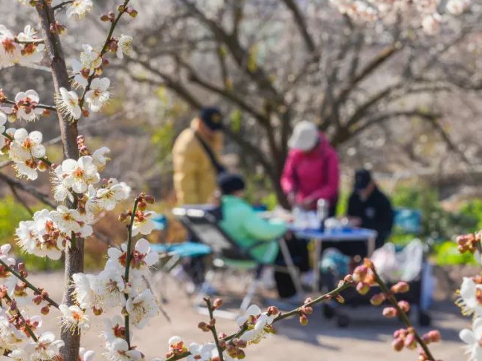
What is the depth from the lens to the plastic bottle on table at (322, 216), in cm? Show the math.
Opposite edges: (323, 198), (320, 230)
Real size across the view ≈ 26.7 cm
Size in pixels = √((323 - 320)² + (230 - 198)²) = 32 px
Focal length ≈ 770 px
Depth = focal length · real size / size in pixels = 770 · 26.7 / 32 = 642.5 cm
